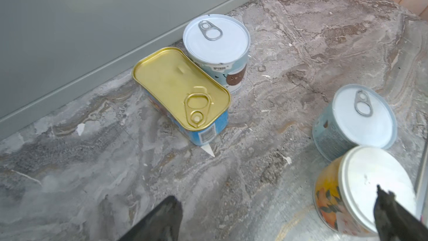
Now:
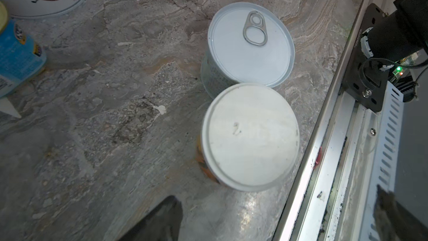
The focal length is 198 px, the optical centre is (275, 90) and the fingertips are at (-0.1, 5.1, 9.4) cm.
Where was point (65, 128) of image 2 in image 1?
[235, 167]
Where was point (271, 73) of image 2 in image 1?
[379, 138]
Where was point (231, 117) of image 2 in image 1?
[361, 170]
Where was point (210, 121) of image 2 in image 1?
[347, 172]
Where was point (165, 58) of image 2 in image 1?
[289, 121]
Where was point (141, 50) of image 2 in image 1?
[274, 115]
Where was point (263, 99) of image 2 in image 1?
[382, 159]
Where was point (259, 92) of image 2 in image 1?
[378, 153]
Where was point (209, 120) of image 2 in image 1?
[346, 171]
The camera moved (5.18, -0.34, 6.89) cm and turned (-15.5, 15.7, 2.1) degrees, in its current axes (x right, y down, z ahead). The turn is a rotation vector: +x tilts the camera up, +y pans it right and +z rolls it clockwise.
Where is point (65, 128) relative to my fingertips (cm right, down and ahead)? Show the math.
Match in image 1: (235, 167)
Lens distortion: small
With the camera's turn undone = (235, 167) rotated by (15.5, -15.7, -2.1) degrees = (181, 116)
Shift in x = 181 - 65 = 116 px
Pixels from centre = 181 - 275 = -94 px
Depth = (focal length * move right - pixels from centre * move ahead) / shift = (198 * 5.18 - (-94) * 6.89) / 116 = (1025.64 - (-647.66)) / 116 = 1673.3 / 116 = 14.4 cm
Right of the camera: about -15.4 cm
Down from the camera: about 2.6 cm
From the fingertips = (right, down, depth) - fingertips = (-15.4, 2.6, 14.4) - (-0.1, 5.1, 9.4) = (-15.3, -2.5, 5.0) cm
Is that point where the fingertips would close? no
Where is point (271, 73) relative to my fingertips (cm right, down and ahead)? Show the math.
Match in image 1: (379, 138)
Lens distortion: small
With the camera's turn undone = (379, 138) rotated by (15.5, -15.7, -2.1) degrees = (316, 79)
Shift in x = 316 - 271 = 45 px
Pixels from centre = 316 - 275 = 41 px
Depth = (focal length * move right - pixels from centre * move ahead) / shift = (198 * 5.18 - 41 * 6.89) / 45 = (1025.64 - 282.49) / 45 = 743.15 / 45 = 16.5 cm
Right of the camera = (x - centre x) * depth / focal length = (271 - 275) * 16.5 / 198 = -0.3 cm
Down from the camera = (y - centre y) * depth / focal length = (73 - 90) * 16.5 / 198 = -1.4 cm
From the fingertips = (right, down, depth) - fingertips = (-0.3, -1.4, 16.5) - (-0.1, 5.1, 9.4) = (-0.2, -6.5, 7.1) cm
Is that point where the fingertips would close? no
